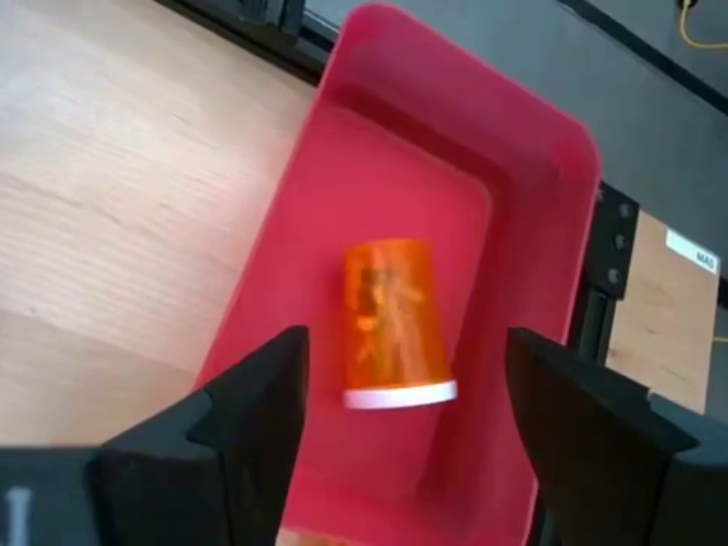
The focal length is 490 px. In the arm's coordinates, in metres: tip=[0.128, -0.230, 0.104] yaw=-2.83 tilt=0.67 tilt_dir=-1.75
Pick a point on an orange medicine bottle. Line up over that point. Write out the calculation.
Orange medicine bottle: pixel (399, 376)
Where the gripper would land: (289, 369)
Gap right in the image ≈ 0.037 m
Gap up in the image ≈ -0.003 m
Image right, in the arm's axes = (cos(yaw), sin(yaw)) = (cos(-2.83), sin(-2.83)) = (-0.952, -0.307)
Image up, in the arm's axes = (-sin(yaw), cos(yaw)) = (0.307, -0.952)
Move = gap right × image right + gap up × image up = 0.037 × (-0.952, -0.307) + (-0.003) × (0.307, -0.952) = (-0.036, -0.009) m
New position = tip + move = (0.128, -0.230) + (-0.036, -0.009) = (0.092, -0.239) m
Length of the move = √((-0.036)² + (-0.009)²) = 0.037 m
Lined up already (within 0.02 m)? 0.037 ≥ 0.02, so no
